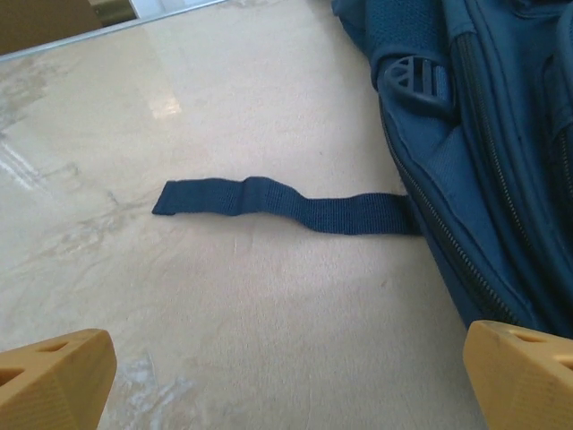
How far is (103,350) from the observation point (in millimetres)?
90

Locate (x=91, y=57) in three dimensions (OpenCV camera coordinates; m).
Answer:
(-0.186, -0.150, 0.336)

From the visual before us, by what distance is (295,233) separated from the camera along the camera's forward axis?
18.8 centimetres

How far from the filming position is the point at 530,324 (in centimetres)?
11.4

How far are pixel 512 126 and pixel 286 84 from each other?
0.540 ft

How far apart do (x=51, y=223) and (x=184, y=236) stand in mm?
95

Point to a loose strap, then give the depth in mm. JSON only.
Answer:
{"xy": [277, 204], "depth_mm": 186}

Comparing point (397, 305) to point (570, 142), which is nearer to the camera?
point (570, 142)

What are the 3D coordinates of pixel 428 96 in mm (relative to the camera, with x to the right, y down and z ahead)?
(69, -55, 165)

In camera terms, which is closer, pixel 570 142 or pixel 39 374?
pixel 39 374

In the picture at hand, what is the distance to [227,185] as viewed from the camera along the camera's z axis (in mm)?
202

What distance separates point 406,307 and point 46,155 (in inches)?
10.65

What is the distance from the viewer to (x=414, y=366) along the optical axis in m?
0.143

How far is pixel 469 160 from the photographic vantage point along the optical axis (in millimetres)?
152

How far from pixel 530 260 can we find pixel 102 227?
0.218 m

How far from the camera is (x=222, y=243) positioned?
0.191 m

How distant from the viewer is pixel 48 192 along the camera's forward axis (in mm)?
237

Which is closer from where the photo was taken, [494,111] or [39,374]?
[39,374]
